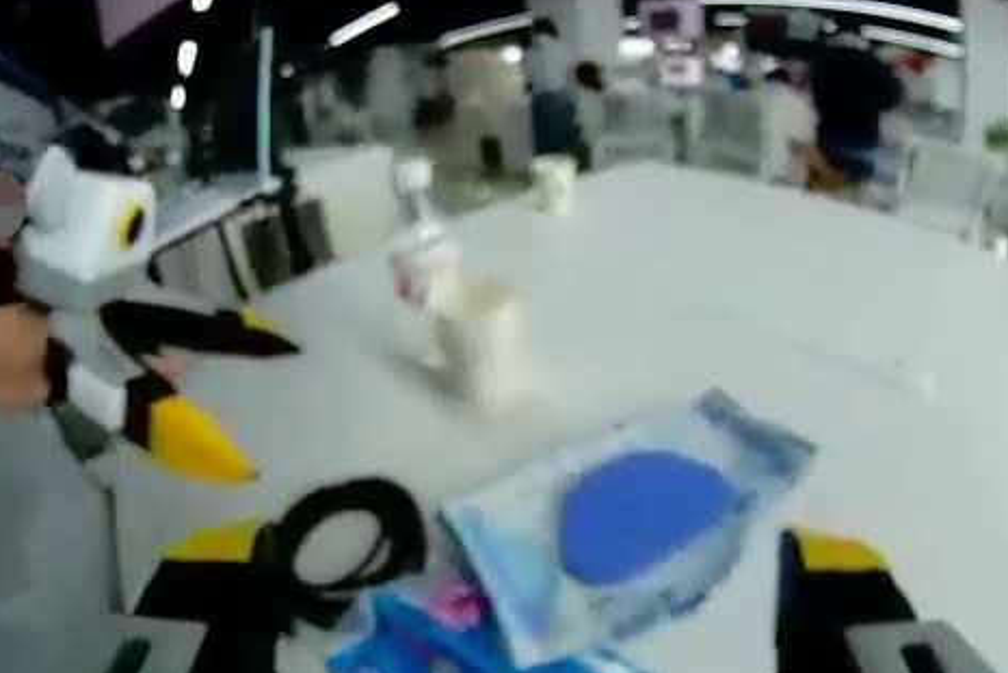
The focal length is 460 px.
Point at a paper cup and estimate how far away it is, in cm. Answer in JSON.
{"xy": [476, 319], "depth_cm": 31.7}
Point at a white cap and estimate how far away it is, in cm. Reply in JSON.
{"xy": [414, 169], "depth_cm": 33.4}
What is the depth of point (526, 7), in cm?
378.1
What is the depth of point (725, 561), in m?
0.205
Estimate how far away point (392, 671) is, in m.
0.171
